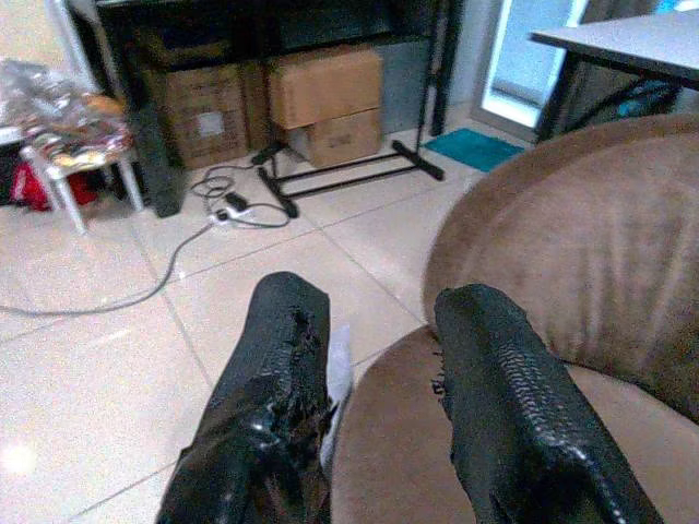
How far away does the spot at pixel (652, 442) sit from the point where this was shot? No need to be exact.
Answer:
~54 centimeters
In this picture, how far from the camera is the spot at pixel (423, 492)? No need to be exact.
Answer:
~48 centimeters
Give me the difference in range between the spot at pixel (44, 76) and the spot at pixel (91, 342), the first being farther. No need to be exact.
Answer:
~26 centimeters
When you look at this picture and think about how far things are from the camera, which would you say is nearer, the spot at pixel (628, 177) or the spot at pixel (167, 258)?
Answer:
the spot at pixel (628, 177)
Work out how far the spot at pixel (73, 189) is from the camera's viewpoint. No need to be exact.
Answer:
~157 centimeters
